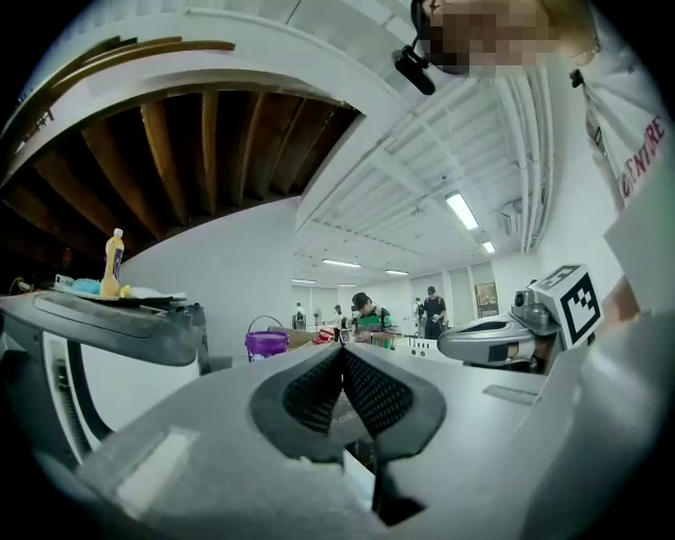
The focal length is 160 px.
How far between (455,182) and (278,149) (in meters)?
2.09

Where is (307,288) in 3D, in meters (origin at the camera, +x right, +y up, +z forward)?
(-1.129, -0.777, 5.461)

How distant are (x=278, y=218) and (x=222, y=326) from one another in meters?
1.28

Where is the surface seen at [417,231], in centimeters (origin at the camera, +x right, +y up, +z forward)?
(157.6, 71.0, 302.8)

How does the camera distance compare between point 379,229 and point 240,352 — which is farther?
point 379,229

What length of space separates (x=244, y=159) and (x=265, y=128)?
26.1cm

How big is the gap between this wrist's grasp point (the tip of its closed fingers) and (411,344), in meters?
3.51

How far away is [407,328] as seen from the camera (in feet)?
17.22

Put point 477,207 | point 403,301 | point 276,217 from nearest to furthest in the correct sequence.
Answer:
point 276,217
point 477,207
point 403,301

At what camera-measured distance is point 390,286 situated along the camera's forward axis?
5.86m

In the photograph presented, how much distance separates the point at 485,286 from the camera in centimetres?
403.5

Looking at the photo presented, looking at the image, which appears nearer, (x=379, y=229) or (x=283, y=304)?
(x=283, y=304)

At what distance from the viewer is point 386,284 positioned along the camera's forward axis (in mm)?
5982

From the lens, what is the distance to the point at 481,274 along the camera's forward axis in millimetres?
4156

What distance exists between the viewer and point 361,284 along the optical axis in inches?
236.21

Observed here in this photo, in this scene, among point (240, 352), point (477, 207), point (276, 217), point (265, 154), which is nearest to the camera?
point (265, 154)

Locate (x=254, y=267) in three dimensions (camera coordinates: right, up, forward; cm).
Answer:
(-86.3, -1.1, 150.5)

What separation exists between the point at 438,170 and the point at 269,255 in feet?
7.22

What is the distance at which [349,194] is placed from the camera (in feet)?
6.93

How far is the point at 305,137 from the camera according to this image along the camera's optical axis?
3.464ft

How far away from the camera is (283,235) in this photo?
1.76 meters

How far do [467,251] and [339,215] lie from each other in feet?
12.73

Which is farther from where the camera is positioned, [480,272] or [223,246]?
[480,272]

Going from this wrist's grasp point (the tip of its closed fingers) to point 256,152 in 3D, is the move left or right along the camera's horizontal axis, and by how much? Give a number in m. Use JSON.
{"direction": "left", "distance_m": 0.647}

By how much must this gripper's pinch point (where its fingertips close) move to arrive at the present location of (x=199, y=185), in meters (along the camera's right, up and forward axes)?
(-1.017, 0.640, 0.746)

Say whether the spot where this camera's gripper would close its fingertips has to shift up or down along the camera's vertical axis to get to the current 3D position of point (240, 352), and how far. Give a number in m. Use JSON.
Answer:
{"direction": "down", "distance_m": 0.783}

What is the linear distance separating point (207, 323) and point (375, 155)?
2181mm
